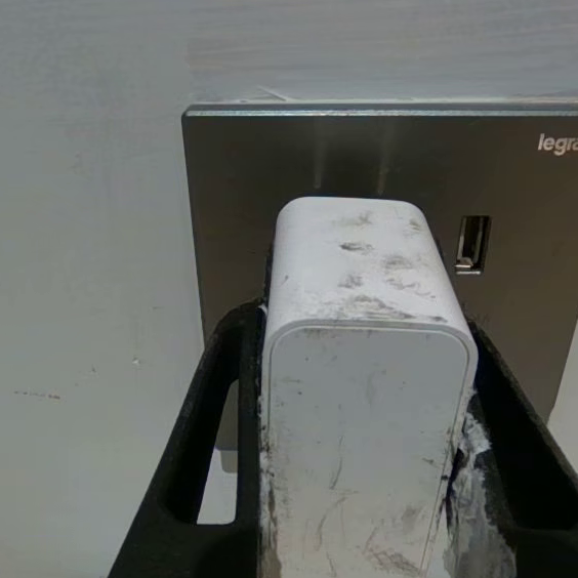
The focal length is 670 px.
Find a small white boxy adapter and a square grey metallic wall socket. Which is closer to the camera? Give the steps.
Small white boxy adapter: pixel (372, 358), depth ~ 9.4 cm
Square grey metallic wall socket: pixel (499, 165), depth ~ 12.8 cm
Comparison: 9.4 < 12.8
Closer: small white boxy adapter
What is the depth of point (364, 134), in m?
0.126
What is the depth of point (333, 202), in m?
0.123
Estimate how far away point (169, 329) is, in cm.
16.2
